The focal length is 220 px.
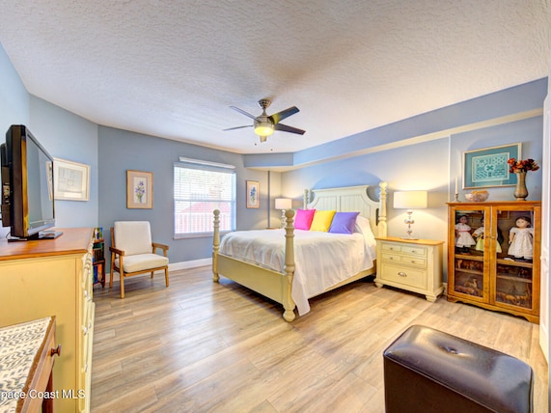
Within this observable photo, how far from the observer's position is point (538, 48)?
6.38 ft

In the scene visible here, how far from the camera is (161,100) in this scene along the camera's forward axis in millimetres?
2593

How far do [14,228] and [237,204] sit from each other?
4.07 meters

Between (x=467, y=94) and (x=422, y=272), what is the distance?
2.21m

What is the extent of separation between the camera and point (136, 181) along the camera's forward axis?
370 cm

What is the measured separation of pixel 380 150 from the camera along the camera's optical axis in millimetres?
3942

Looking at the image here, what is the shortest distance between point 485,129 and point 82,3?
4.18 m

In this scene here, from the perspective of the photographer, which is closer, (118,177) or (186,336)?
(186,336)

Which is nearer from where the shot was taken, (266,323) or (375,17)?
(375,17)

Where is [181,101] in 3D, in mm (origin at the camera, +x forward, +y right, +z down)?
(2629, -1144, -1264)

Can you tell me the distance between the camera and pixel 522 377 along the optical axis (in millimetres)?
1092

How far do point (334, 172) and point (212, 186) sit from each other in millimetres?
2589

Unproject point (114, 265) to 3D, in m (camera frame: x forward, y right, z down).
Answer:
(3.17, -2.41, 0.88)

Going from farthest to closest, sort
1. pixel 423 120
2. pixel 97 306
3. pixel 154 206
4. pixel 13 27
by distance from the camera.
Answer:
pixel 154 206
pixel 423 120
pixel 97 306
pixel 13 27

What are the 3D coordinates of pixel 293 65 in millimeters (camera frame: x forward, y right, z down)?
(2024, 153, -1271)

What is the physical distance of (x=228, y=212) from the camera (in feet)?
16.4

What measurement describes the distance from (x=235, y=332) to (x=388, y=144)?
3387 millimetres

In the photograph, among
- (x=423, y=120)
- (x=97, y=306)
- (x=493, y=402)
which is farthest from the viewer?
(x=423, y=120)

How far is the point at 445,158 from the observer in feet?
10.9

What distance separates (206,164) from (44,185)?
308 centimetres

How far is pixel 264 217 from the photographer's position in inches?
223

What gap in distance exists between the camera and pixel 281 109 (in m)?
2.94

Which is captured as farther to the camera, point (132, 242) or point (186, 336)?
point (132, 242)
